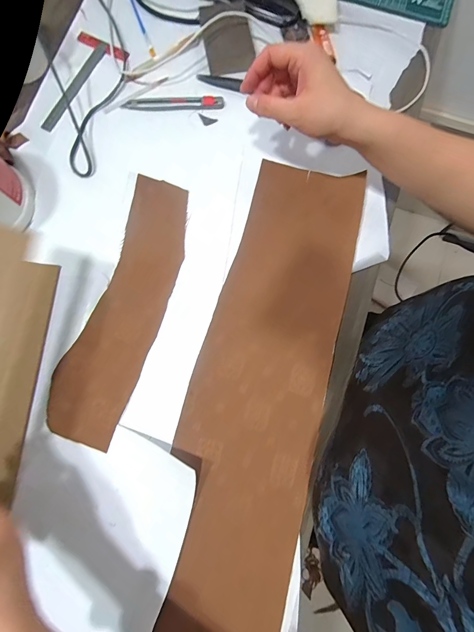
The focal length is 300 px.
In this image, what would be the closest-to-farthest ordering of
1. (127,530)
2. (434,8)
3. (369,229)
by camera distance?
(127,530), (369,229), (434,8)

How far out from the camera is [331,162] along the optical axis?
0.43 meters

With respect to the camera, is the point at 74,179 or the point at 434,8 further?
the point at 434,8

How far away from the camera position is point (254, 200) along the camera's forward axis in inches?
16.53

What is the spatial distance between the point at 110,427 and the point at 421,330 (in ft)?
1.17

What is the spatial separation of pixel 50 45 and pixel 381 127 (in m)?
0.54

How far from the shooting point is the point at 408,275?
3.742 feet

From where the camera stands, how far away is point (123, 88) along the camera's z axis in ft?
1.50

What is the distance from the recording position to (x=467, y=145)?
0.32 meters

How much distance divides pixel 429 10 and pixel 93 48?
55.7 cm

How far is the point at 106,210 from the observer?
1.362 feet

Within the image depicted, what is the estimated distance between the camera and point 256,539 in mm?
347

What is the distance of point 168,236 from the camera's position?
1.319ft

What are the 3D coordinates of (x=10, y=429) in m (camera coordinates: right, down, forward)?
(-0.276, 0.139, 0.364)

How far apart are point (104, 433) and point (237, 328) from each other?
21.1 cm

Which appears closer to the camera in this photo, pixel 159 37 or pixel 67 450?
pixel 67 450

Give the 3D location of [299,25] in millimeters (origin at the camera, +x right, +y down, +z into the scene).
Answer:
(99, -464, 477)

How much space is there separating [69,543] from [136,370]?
208 mm

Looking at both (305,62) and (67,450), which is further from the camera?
(67,450)

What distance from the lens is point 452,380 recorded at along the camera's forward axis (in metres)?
0.18

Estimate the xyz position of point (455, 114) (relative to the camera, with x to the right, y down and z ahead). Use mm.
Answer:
(633, -584, 864)

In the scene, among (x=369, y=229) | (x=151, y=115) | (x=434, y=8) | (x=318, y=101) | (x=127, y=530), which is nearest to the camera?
(x=318, y=101)

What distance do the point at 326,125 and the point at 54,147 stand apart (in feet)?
1.27
